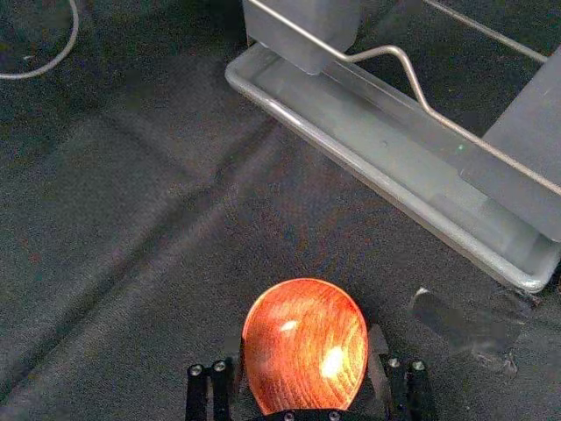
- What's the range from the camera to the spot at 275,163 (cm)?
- The camera is 22.8 cm from the spot at 275,163.
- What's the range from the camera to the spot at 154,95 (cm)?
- The camera is 25.0 cm from the spot at 154,95.
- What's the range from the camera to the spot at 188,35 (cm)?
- The camera is 27.4 cm from the spot at 188,35.
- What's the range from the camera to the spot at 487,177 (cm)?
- The camera is 16.4 cm from the spot at 487,177.
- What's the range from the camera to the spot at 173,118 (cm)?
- The camera is 24.3 cm from the spot at 173,118.
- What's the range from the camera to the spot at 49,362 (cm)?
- The camera is 18.6 cm from the spot at 49,362.
